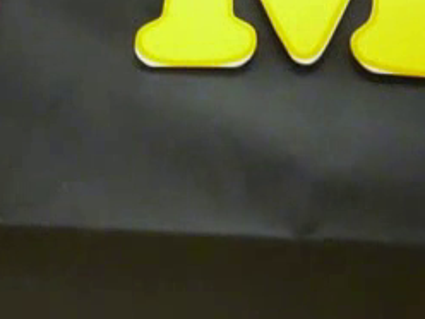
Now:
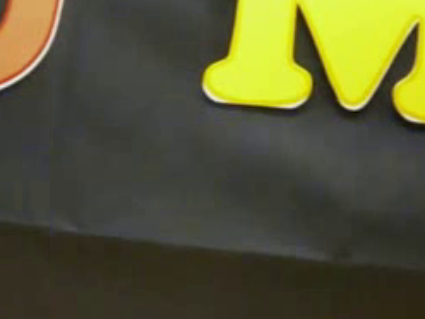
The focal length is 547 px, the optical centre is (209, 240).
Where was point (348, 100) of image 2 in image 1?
[300, 53]
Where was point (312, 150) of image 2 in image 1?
[263, 111]
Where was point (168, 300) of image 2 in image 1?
[110, 299]
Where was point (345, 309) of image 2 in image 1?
[321, 298]
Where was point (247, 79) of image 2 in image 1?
[184, 38]
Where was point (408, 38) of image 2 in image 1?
out of view
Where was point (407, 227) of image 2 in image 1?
[383, 194]
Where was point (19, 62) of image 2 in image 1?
out of view
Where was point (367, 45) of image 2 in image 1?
out of view
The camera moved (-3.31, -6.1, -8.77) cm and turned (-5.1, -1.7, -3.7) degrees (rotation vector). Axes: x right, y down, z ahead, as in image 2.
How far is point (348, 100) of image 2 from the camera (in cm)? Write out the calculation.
In image 1: (300, 53)
Lens distortion: too large to triangulate
Estimated depth ≈ 52.3 cm
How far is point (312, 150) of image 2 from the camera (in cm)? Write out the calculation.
In image 1: (263, 111)
Lens distortion: too large to triangulate
Estimated depth ≈ 53.5 cm
